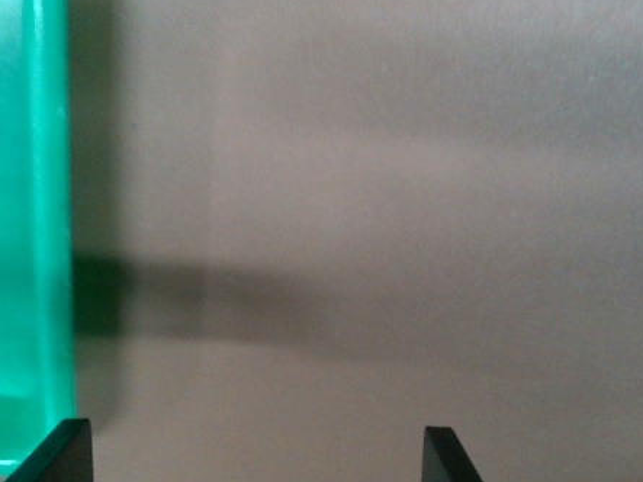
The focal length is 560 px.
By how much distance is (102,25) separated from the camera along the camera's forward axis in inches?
7.23

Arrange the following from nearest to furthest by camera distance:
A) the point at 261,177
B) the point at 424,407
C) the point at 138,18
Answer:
1. the point at 138,18
2. the point at 261,177
3. the point at 424,407

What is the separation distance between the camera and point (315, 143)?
0.663 feet

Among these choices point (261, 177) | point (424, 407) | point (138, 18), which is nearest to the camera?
point (138, 18)

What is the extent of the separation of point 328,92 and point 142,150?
0.069 m

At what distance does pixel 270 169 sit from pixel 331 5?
5.9 cm

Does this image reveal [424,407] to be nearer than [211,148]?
No

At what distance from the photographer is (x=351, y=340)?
0.232 m

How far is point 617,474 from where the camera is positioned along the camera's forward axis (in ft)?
0.868

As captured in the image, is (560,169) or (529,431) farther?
(529,431)

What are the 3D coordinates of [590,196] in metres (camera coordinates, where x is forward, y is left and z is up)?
(0.214, -0.100, 0.017)

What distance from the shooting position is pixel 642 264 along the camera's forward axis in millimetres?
226

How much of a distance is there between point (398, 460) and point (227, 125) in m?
0.167

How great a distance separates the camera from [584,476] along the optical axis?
26.5 cm

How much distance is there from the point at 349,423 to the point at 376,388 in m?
0.022

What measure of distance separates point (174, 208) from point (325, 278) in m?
0.064

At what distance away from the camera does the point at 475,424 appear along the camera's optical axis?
0.251 metres

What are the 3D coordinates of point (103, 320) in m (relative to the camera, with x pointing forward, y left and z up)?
(0.224, 0.089, -0.032)

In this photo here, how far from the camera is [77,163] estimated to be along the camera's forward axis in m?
0.200

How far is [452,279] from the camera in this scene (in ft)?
0.735

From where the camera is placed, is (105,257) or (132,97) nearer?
(132,97)

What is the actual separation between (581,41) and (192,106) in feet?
0.441

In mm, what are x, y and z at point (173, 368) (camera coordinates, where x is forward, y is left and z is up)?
(233, 62, -53)
